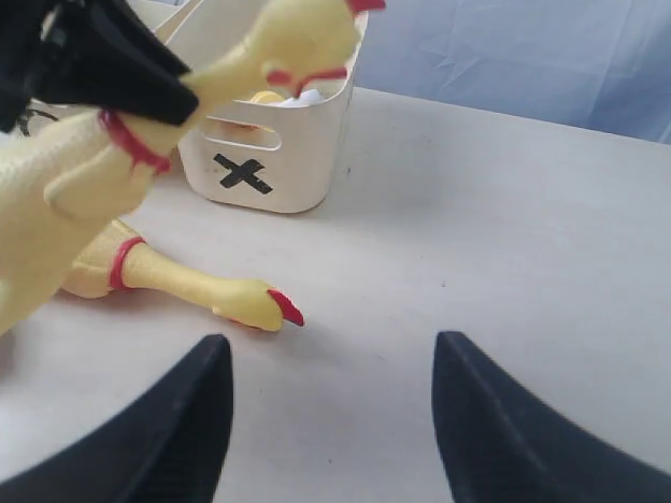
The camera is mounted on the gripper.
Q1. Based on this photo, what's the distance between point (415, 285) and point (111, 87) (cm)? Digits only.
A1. 35.1

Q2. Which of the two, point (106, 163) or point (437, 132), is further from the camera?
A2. point (437, 132)

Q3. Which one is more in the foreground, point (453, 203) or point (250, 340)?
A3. point (250, 340)

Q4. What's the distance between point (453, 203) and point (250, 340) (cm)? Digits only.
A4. 27.6

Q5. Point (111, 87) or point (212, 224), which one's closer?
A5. point (111, 87)

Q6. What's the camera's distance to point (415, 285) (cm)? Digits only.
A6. 51.1

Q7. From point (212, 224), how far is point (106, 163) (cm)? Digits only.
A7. 30.5

